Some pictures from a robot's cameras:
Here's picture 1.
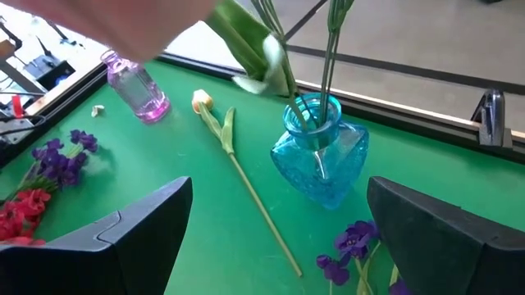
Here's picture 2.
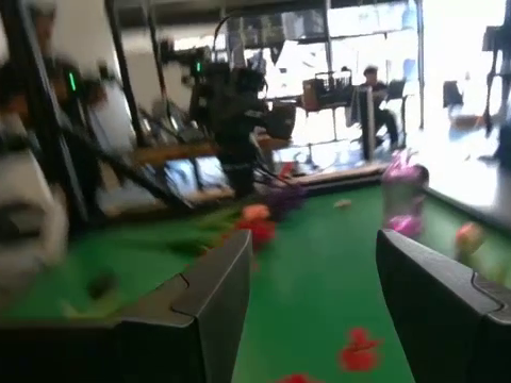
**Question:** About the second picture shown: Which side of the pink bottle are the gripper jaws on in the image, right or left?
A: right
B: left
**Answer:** B: left

